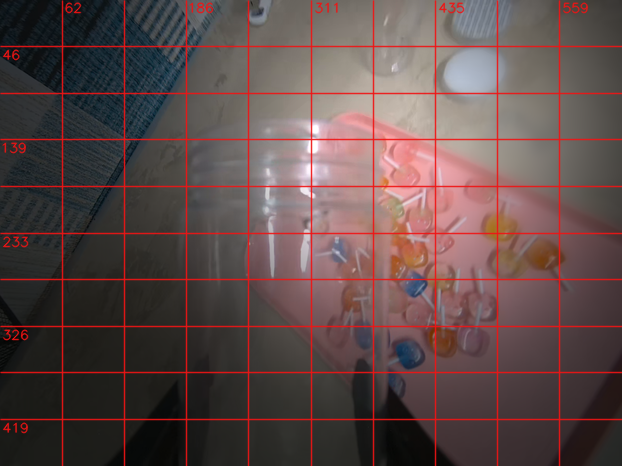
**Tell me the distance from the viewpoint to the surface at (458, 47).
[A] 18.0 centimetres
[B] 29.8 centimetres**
[B]

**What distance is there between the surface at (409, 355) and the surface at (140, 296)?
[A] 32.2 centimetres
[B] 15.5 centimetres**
[A]

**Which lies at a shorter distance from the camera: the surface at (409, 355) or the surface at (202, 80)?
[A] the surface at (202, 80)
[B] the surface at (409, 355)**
[B]

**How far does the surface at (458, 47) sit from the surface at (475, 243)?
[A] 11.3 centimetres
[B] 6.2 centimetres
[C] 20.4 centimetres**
[C]

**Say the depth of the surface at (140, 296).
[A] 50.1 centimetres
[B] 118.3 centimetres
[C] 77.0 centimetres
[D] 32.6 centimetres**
[D]

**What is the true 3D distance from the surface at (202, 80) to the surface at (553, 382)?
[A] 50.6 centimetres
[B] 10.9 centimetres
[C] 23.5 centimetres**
[A]

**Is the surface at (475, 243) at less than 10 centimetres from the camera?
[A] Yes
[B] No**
[B]

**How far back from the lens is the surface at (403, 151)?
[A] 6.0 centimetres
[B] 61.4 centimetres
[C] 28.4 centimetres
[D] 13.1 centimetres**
[C]

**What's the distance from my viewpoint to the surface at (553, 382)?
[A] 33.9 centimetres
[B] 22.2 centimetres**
[B]

